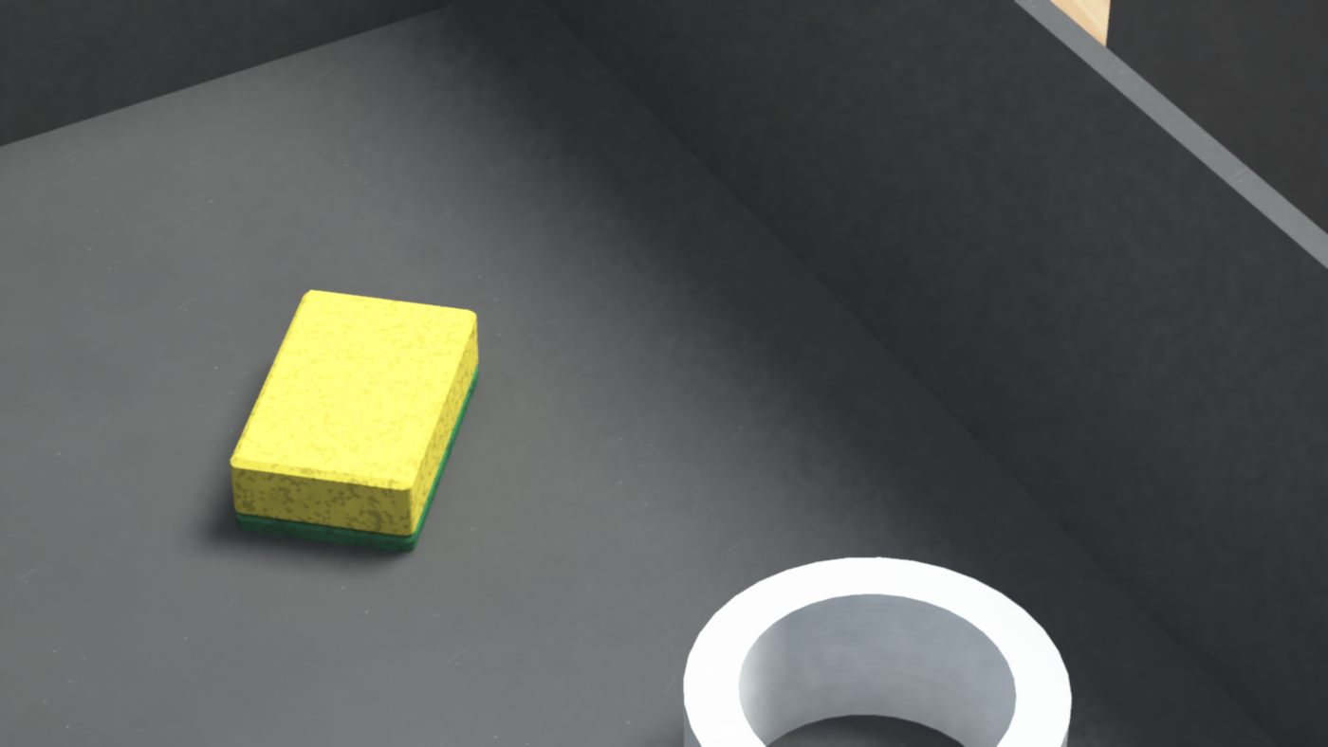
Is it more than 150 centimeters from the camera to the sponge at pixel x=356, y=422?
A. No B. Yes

A.

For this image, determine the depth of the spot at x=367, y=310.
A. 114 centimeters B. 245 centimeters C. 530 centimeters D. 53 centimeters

A.

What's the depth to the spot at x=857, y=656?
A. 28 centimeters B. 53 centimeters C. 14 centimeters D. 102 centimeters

D.

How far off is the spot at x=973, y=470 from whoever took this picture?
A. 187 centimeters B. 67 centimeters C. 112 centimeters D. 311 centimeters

C.

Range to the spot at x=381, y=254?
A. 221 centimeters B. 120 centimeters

B.

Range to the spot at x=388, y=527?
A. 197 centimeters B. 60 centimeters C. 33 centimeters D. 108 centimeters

D.

